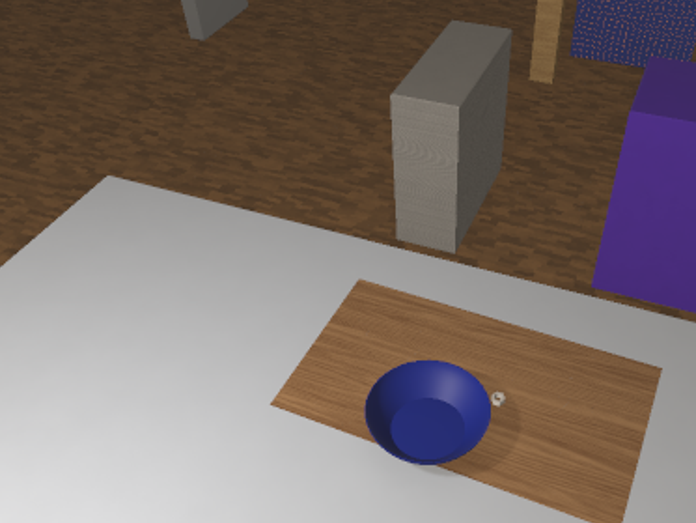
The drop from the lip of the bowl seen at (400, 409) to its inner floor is 42 mm.
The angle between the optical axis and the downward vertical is 48°.
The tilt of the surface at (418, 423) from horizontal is 0°.
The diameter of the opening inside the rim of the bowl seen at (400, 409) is 156 mm.
